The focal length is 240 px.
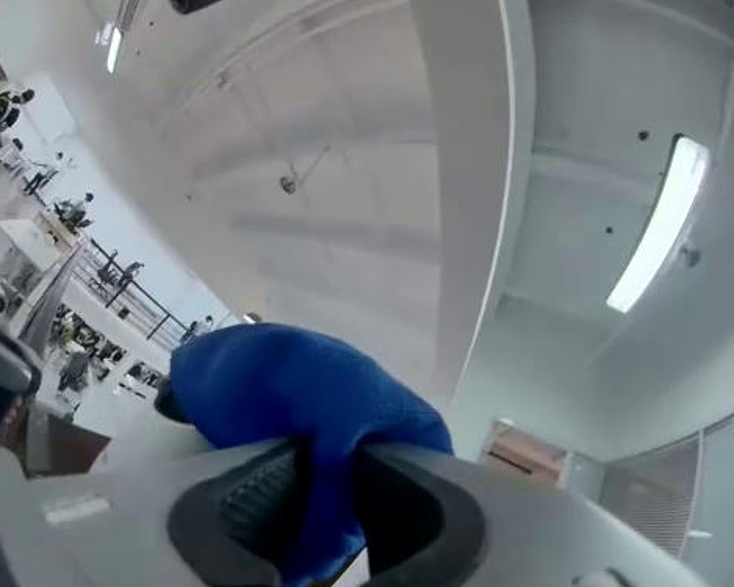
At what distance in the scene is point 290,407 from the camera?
0.307 feet

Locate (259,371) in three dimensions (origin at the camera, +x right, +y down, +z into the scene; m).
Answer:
(-0.050, 0.036, 0.098)

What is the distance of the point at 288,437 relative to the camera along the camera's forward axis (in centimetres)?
8.8

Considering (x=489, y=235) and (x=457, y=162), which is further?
(x=489, y=235)

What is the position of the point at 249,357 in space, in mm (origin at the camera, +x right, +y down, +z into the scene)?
(-56, 30, 101)

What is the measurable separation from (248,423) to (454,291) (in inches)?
48.39

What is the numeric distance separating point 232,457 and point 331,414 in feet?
0.146

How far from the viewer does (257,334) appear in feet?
0.354

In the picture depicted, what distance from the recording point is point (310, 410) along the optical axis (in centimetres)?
9.3

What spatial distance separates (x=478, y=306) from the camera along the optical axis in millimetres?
1193

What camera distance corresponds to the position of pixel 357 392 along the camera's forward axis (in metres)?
0.100

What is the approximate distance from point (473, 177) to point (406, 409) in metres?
0.815

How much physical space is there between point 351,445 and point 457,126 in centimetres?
81.4

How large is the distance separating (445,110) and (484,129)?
122mm

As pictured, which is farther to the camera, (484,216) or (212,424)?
(484,216)

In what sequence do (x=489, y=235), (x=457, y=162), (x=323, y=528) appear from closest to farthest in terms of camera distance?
(x=323, y=528)
(x=457, y=162)
(x=489, y=235)

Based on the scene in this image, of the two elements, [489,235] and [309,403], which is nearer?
[309,403]

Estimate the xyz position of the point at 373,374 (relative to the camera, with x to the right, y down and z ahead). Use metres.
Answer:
(0.003, 0.038, 0.107)

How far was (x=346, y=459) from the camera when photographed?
0.284ft

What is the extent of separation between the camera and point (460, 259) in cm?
101.7

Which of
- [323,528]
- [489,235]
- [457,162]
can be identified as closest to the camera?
[323,528]

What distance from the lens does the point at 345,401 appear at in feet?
0.317
